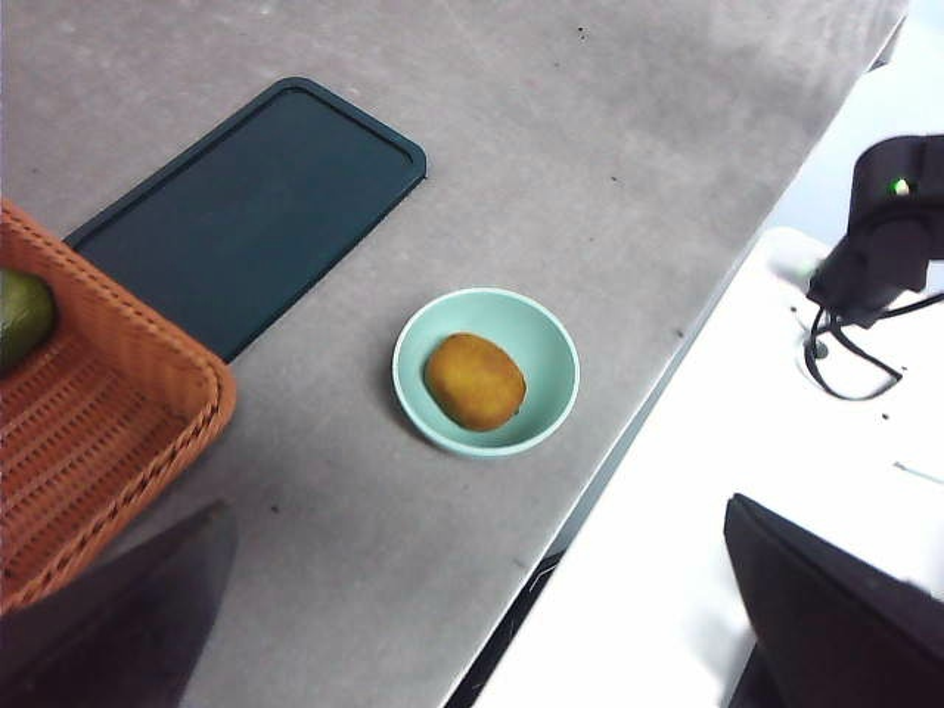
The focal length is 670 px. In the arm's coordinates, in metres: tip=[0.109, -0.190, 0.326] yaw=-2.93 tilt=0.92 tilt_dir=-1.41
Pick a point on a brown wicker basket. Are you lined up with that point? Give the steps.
Brown wicker basket: at (112, 406)
Going straight down, the gripper lands at: (453, 693)
Gap right in the image ≈ -0.224 m
Gap up in the image ≈ 0.165 m
Image right, in the arm's axes = (cos(yaw), sin(yaw)) = (cos(-2.93), sin(-2.93)) = (-0.978, -0.210)
Image up, in the arm's axes = (-sin(yaw), cos(yaw)) = (0.210, -0.978)
Move = gap right × image right + gap up × image up = -0.224 × (-0.978, -0.210) + 0.165 × (0.210, -0.978) = (0.254, -0.114) m
Goal = tip + move = (0.109, -0.190) + (0.254, -0.114) = (0.363, -0.304) m
Distance to move = √(0.254² + (-0.114)²) = 0.278 m
Lined up (within 0.02 m)? 0.278 ≥ 0.02, so no
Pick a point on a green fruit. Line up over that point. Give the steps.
Green fruit: at (27, 309)
Going straight down, the gripper lands at: (453, 693)
Gap right in the image ≈ -0.270 m
Gap up in the image ≈ 0.207 m
Image right, in the arm's axes = (cos(yaw), sin(yaw)) = (cos(-2.93), sin(-2.93)) = (-0.978, -0.210)
Image up, in the arm's axes = (-sin(yaw), cos(yaw)) = (0.210, -0.978)
Move = gap right × image right + gap up × image up = -0.270 × (-0.978, -0.210) + 0.207 × (0.210, -0.978) = (0.308, -0.146) m
Goal = tip + move = (0.109, -0.190) + (0.308, -0.146) = (0.417, -0.336) m
Distance to move = √(0.308² + (-0.146)²) = 0.341 m
Lined up before the move (within 0.02 m)? 0.341 ≥ 0.02, so no
